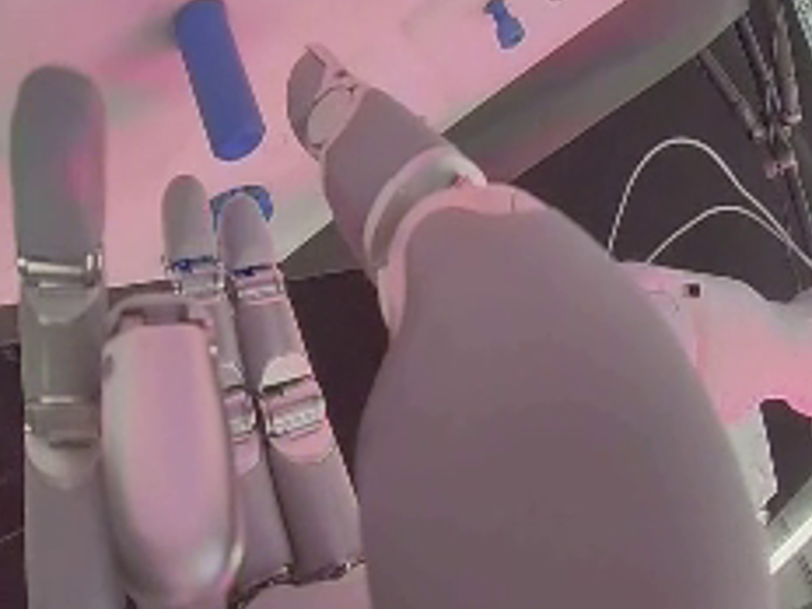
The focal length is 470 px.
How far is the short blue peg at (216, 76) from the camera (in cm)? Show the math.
True size ≈ 4.5 cm
Edge pixels: (192, 2), (243, 155)
Size in the image = √((243 - 192)² + (155 - 2)²) = 161 px
Distance = focal length · true size / size in the image = 470 · 4.5 / 161 = 13.1 cm
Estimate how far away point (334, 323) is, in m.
1.048
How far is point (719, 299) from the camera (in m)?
0.335
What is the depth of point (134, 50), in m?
0.136
